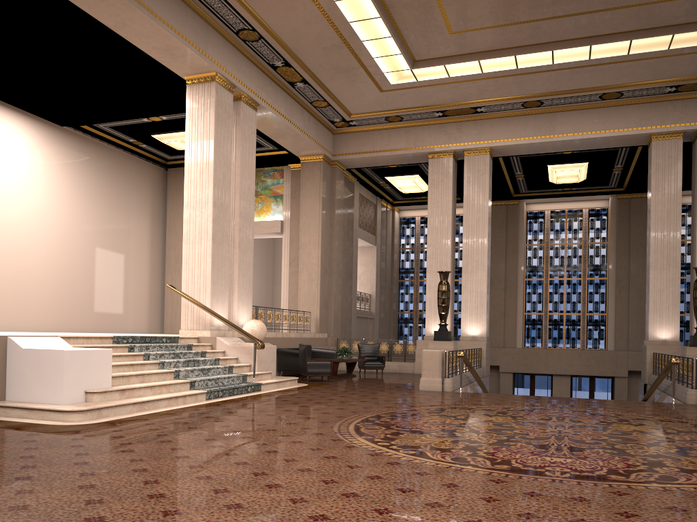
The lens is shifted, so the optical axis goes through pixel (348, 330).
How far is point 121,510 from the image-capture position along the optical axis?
11.7ft

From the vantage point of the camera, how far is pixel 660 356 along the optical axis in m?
13.9

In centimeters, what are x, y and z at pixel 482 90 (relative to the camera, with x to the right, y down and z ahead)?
(337, -604, 1510)

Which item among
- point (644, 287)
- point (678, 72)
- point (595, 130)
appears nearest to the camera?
point (678, 72)

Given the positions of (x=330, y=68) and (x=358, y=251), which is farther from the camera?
(x=358, y=251)

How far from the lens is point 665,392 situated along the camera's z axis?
41.0 ft

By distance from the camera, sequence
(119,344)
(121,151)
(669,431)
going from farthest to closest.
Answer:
(121,151) → (119,344) → (669,431)

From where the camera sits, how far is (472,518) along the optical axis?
352cm

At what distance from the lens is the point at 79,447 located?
540cm

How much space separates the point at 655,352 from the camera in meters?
15.0

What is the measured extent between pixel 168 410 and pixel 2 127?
33.0 feet

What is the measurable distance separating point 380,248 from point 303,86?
909cm

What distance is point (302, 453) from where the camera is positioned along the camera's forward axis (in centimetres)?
537

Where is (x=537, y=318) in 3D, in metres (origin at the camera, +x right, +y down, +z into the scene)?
(7.31, -0.44, 23.22)

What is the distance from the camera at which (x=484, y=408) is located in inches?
360

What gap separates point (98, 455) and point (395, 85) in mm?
12653

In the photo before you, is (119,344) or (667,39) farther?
(667,39)

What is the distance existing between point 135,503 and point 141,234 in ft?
53.6

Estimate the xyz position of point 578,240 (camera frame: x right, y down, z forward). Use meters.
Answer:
(8.71, -3.37, 22.75)

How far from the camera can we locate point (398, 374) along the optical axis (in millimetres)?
16708

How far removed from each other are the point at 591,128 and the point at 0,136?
1455 centimetres

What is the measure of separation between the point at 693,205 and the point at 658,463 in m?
12.5
